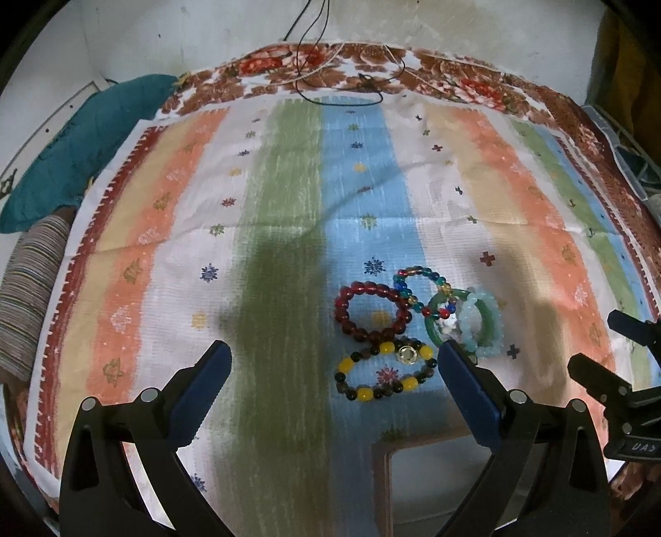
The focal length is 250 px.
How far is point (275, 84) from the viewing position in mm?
522

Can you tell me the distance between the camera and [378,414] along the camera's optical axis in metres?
0.20

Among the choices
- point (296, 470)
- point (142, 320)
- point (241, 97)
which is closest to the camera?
point (296, 470)

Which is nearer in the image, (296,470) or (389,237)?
(296,470)

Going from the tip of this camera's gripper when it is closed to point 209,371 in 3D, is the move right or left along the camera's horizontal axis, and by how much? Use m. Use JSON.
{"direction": "left", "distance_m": 0.050}

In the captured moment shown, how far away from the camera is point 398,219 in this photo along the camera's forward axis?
30.0cm

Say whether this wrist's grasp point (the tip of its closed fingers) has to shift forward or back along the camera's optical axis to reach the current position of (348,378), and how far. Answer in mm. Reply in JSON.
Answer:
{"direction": "forward", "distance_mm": 83}

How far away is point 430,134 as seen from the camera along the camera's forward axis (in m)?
0.41

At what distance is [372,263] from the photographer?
27.4cm

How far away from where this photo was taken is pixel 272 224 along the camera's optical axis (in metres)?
0.30

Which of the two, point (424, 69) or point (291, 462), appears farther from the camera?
point (424, 69)

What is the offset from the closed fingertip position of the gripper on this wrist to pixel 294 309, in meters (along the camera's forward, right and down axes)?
(0.117, -0.039, 0.001)

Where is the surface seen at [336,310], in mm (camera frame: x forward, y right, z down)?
(247, 2, 37)

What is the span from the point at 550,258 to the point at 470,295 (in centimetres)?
18.1

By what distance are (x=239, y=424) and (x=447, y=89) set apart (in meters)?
0.84

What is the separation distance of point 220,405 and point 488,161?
21.37 inches

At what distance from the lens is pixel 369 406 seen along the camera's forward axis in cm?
20.1

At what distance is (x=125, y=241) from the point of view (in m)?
0.29

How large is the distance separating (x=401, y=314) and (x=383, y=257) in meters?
0.07

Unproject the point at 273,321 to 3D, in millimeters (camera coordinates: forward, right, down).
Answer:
(240, -60, 48)

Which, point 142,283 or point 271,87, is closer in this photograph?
point 142,283

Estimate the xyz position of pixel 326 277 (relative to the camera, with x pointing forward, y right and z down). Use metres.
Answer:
(0.266, -0.008, 0.005)

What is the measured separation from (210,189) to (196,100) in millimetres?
450

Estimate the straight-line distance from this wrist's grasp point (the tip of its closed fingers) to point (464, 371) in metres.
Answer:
0.07

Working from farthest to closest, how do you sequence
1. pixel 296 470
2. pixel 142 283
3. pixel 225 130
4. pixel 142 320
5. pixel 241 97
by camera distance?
pixel 241 97 → pixel 225 130 → pixel 142 283 → pixel 142 320 → pixel 296 470

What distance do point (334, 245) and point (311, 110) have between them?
0.35m

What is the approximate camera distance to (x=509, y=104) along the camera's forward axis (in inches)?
20.40
